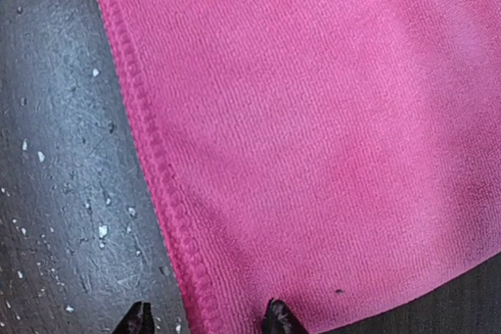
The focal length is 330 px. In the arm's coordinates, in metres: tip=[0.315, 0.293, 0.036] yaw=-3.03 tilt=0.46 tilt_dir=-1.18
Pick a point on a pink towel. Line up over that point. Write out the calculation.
Pink towel: at (312, 55)
Spot straight below the gripper: (209, 314)
Offset right in the image ≈ 0.033 m
Offset up in the image ≈ 0.080 m
Image right, in the arm's axes = (cos(yaw), sin(yaw)) = (cos(-3.03), sin(-3.03)) = (-0.994, -0.111)
Image up, in the arm's axes = (-sin(yaw), cos(yaw)) = (0.111, -0.994)
Move = offset right × image right + offset up × image up = 0.033 × (-0.994, -0.111) + 0.080 × (0.111, -0.994) = (-0.024, -0.083) m
Goal = tip + move = (0.315, 0.293) + (-0.024, -0.083) = (0.291, 0.210) m
Length of the move = √((-0.024)² + (-0.083)²) = 0.086 m
Lined up already (within 0.02 m)? 0.086 ≥ 0.02, so no
